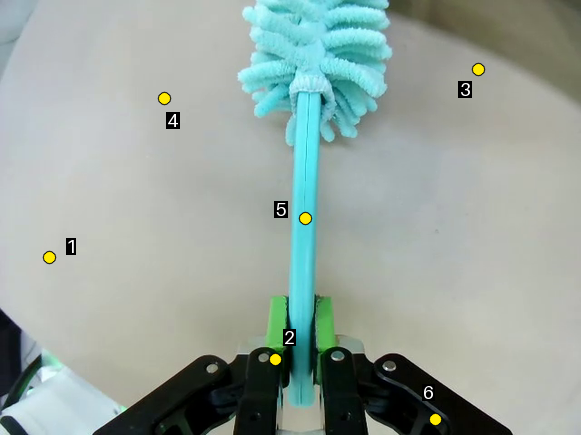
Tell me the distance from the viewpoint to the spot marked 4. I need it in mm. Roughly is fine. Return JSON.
{"value_mm": 240}
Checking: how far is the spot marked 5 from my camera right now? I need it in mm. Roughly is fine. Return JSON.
{"value_mm": 130}
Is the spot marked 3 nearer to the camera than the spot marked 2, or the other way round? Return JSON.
{"value": "spot marked 2"}
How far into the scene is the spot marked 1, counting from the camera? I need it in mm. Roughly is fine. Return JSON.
{"value_mm": 258}
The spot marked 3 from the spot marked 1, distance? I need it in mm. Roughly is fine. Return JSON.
{"value_mm": 416}
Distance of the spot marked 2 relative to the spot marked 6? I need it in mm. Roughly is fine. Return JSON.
{"value_mm": 56}
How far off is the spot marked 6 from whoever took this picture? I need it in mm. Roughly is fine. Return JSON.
{"value_mm": 78}
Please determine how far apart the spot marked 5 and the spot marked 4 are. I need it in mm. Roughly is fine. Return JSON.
{"value_mm": 185}
